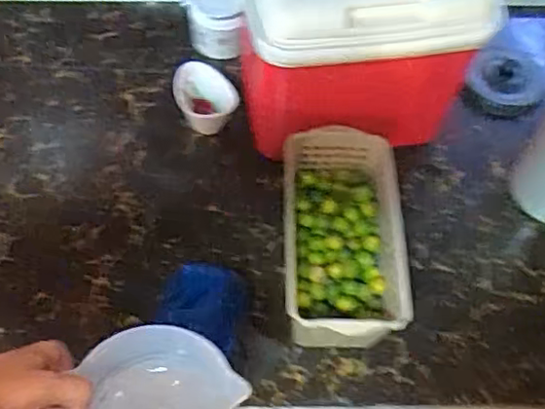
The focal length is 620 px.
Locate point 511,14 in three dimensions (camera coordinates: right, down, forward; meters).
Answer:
(0.436, -0.347, 1.154)

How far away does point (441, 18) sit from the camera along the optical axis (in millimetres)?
730

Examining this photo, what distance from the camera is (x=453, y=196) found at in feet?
2.987

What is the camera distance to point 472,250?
2.836ft

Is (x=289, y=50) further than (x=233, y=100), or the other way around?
(x=233, y=100)

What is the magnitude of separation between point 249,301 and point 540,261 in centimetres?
39.8

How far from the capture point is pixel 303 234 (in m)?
0.789

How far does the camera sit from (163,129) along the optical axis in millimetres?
941

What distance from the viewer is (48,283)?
0.810 m

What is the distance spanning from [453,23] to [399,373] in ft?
1.388

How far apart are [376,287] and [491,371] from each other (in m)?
0.179

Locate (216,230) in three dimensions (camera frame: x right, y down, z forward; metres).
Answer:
(-0.079, 0.036, 0.861)

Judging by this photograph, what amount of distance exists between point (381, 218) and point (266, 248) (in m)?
0.160

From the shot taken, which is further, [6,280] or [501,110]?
[501,110]

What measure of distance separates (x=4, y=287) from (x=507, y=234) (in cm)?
68.9

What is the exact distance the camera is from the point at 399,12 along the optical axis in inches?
28.10

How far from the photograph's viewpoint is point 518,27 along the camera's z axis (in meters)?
1.173

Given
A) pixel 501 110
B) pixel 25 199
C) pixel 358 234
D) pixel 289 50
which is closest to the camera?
pixel 289 50

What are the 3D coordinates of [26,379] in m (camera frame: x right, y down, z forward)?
(-0.185, 0.132, 0.456)

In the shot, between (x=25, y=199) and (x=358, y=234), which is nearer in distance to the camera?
(x=358, y=234)

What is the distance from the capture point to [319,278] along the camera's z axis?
2.486ft

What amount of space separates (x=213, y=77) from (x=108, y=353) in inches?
19.92

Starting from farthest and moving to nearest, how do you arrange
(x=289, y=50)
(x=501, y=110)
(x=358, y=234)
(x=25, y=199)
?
(x=501, y=110)
(x=25, y=199)
(x=358, y=234)
(x=289, y=50)
